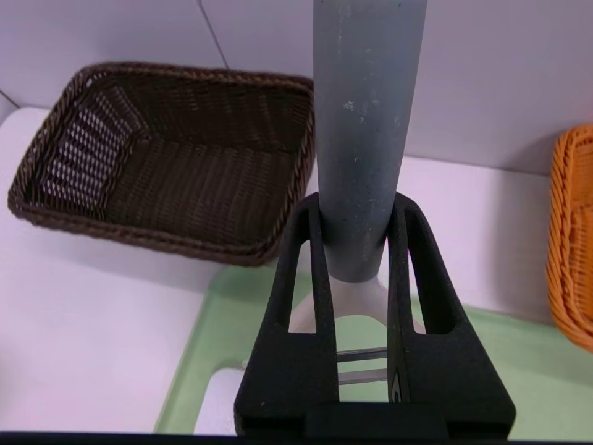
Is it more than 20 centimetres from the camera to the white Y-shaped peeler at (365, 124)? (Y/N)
N.
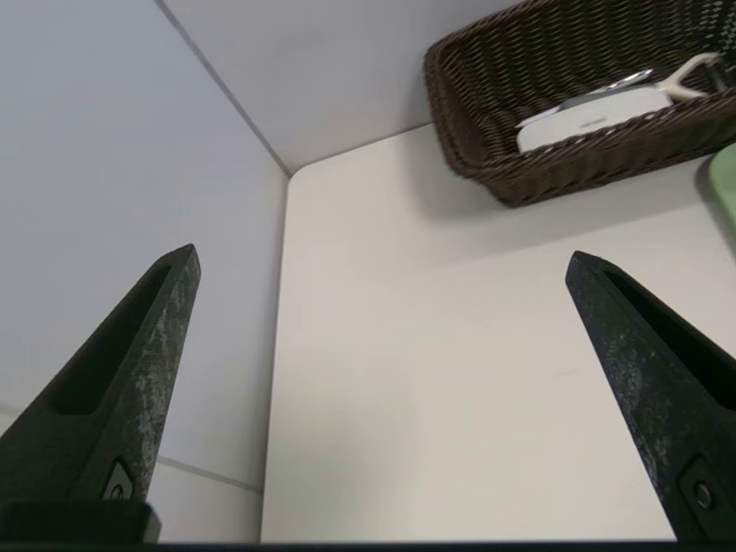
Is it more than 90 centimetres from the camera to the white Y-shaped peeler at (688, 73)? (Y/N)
N.
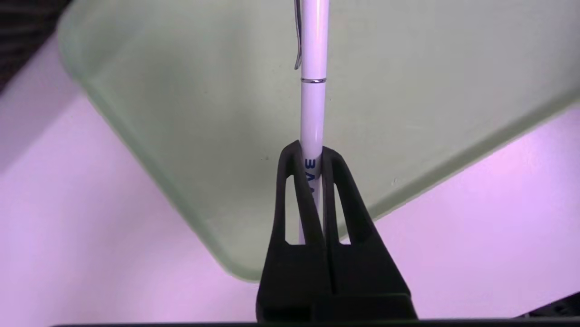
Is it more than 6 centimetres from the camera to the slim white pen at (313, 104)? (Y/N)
Y.
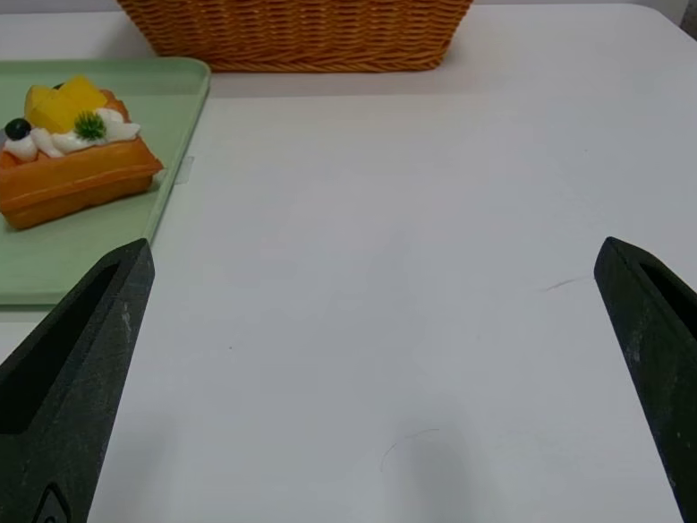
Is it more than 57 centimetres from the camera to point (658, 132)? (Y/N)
N.
